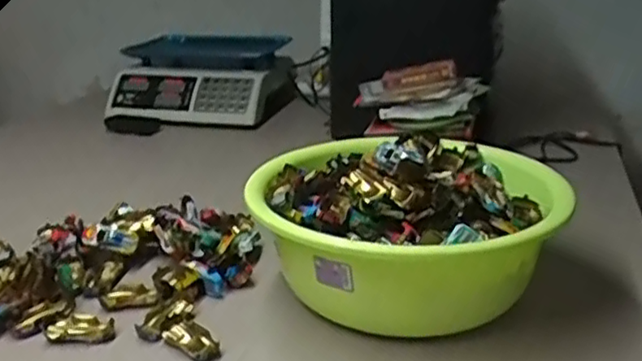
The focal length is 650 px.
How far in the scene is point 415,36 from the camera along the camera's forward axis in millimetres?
980

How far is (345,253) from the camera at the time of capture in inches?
21.21

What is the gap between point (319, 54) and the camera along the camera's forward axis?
1513 mm

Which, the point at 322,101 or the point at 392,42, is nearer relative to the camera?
the point at 392,42

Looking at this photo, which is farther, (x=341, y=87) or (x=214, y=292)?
(x=341, y=87)

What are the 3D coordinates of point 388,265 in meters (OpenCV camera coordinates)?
(0.055, 0.069, 0.530)

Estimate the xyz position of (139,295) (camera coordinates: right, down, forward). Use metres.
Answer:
(-0.189, 0.120, 0.680)

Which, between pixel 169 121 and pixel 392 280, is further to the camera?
pixel 169 121

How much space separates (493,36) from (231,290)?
0.773 metres

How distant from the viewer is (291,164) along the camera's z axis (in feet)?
2.390

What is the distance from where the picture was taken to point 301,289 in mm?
634

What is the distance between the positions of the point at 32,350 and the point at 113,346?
0.072 meters

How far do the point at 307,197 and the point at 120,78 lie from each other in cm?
84.9

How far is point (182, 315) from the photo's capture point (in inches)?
24.78

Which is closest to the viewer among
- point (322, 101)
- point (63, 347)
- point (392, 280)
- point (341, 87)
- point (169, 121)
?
point (392, 280)

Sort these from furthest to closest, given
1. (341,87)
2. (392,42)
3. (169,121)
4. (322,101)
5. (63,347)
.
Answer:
(322,101)
(169,121)
(341,87)
(392,42)
(63,347)

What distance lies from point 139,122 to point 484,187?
2.714ft

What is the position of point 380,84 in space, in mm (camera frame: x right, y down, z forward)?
(93, -148, 1011)

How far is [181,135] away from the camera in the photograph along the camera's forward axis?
1313mm

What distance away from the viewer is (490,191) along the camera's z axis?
69.2 centimetres

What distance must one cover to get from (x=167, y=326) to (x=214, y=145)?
72.8 cm

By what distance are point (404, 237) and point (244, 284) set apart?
0.668 ft

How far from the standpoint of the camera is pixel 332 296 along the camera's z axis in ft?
1.954
